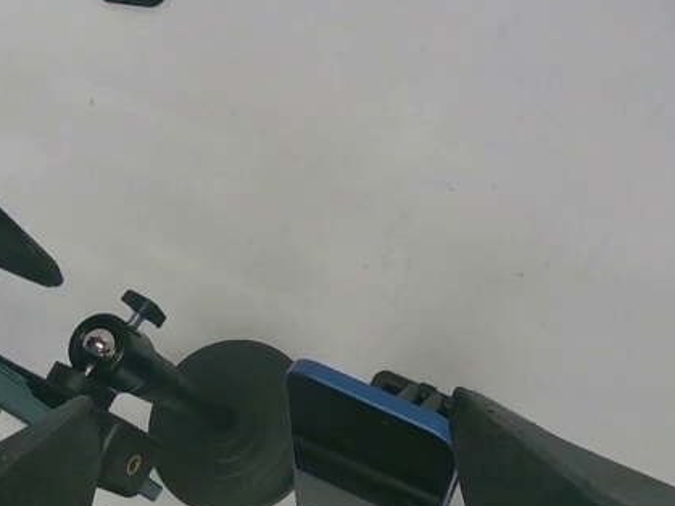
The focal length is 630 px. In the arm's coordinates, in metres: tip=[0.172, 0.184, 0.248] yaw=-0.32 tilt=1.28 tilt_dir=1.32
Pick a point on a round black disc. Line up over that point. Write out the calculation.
Round black disc: pixel (237, 471)
Where the gripper would land: (354, 487)
Error right in the picture ≈ -0.083 m
Error up in the picture ≈ 0.026 m
Picture right, in the arm's axes = (cos(yaw), sin(yaw)) = (cos(-0.32), sin(-0.32)) = (0.949, -0.315)
Picture up, in the arm's axes = (-sin(yaw), cos(yaw)) = (0.315, 0.949)
Move = error right · picture right + error up · picture up = -0.083 · (0.949, -0.315) + 0.026 · (0.315, 0.949) = (-0.071, 0.051) m
New position = tip + move = (0.172, 0.184) + (-0.071, 0.051) = (0.101, 0.235) m
Length of the move = √((-0.071)² + 0.051²) = 0.087 m
Lined up to begin with (within 0.02 m)? 0.087 ≥ 0.02, so no
